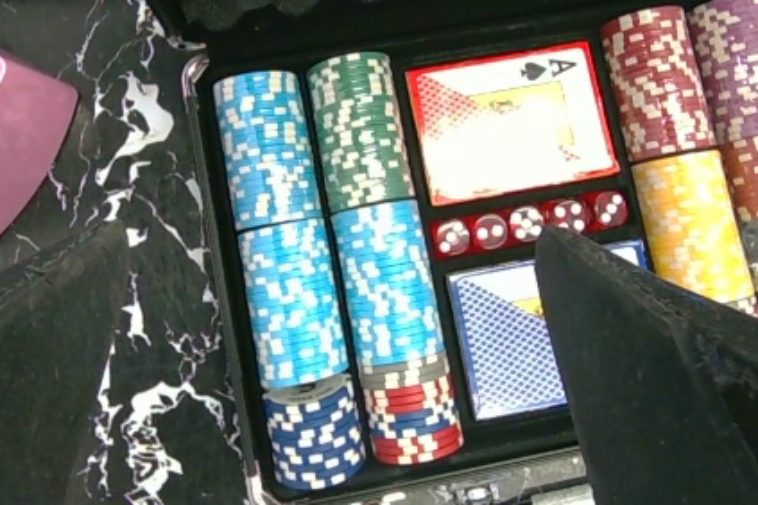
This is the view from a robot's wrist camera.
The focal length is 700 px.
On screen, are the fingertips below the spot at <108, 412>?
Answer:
No.
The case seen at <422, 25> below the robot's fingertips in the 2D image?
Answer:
No.
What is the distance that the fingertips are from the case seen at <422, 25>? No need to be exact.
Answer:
0.20 metres.
